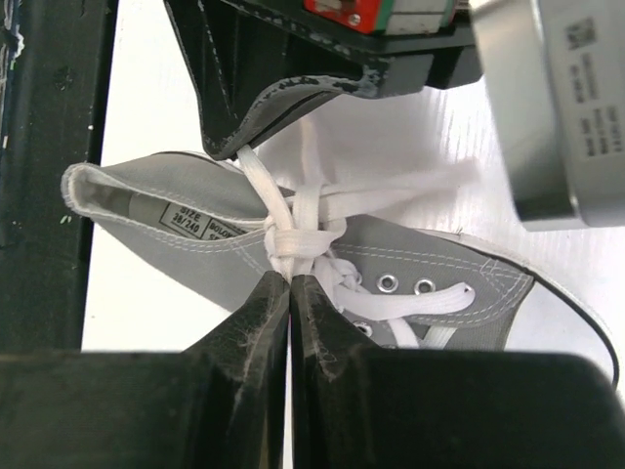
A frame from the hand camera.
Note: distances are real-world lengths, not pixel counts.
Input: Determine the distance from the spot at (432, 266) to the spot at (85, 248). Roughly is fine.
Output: About 202 mm
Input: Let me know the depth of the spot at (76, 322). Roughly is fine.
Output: About 254 mm
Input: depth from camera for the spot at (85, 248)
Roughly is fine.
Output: About 252 mm
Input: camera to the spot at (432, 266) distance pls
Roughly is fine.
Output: About 187 mm
